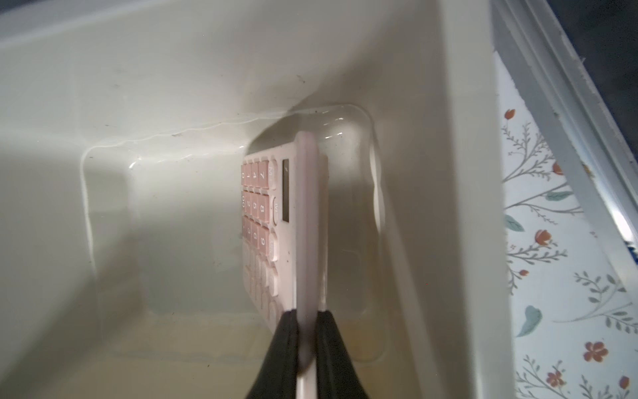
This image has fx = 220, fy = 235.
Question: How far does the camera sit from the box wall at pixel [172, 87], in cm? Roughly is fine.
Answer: It's roughly 12 cm from the lens.

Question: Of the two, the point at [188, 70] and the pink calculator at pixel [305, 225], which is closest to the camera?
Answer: The pink calculator at pixel [305, 225].

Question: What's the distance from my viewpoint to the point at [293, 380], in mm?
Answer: 59 mm.

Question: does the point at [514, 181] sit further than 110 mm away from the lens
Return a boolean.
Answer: true

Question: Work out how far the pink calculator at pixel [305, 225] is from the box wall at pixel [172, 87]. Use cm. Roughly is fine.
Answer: ~10 cm

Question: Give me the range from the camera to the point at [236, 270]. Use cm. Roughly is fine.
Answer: The point at [236, 270] sits about 22 cm away.

